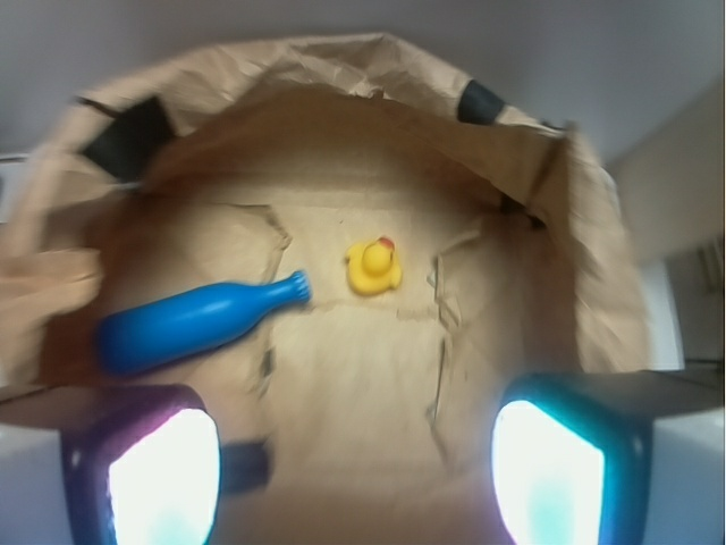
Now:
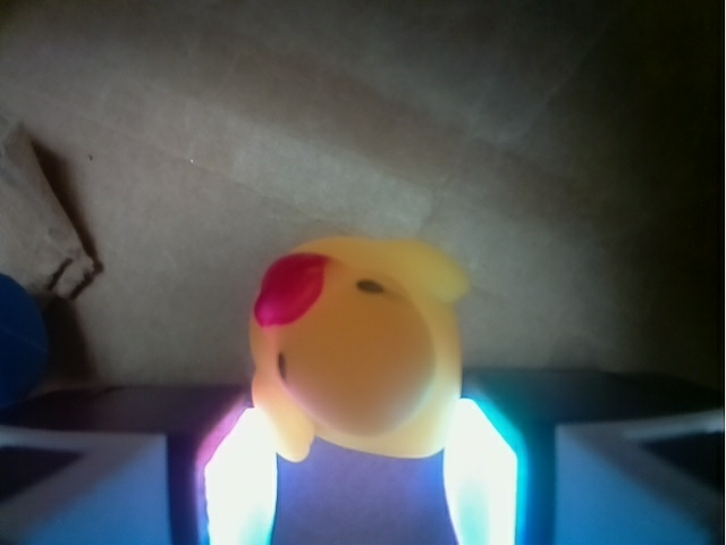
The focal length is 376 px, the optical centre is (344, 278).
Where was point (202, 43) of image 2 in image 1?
[297, 178]
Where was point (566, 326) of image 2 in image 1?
[413, 212]
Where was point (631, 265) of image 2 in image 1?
[422, 190]
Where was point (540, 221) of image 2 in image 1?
[393, 189]
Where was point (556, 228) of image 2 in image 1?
[398, 189]
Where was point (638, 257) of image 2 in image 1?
[423, 187]
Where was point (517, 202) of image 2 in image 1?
[385, 186]
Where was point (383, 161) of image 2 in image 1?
[349, 189]
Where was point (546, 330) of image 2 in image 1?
[408, 215]
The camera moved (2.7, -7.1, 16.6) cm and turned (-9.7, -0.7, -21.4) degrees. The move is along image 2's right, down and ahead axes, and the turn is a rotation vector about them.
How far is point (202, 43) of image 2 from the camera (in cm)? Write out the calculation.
Same point in image 1: (297, 178)
Lens distortion: too large to triangulate
Depth by eye: about 5.6 cm
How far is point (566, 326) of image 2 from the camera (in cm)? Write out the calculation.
Same point in image 1: (413, 212)
Lens distortion: small
With the camera's turn undone = (413, 212) rotated by (9.7, 0.7, 21.4) degrees = (453, 178)
Disparity in y = 178 - 326 = -148 px
Pixels from centre = 178 - 278 = -100 px
Depth = (focal length * move down - pixels from centre * move ahead) / disparity = (376 * (-7.1) - (-100) * 16.6) / (-148) = (-2669.6 - (-1660)) / (-148) = -1009.6 / (-148) = 6.8 cm
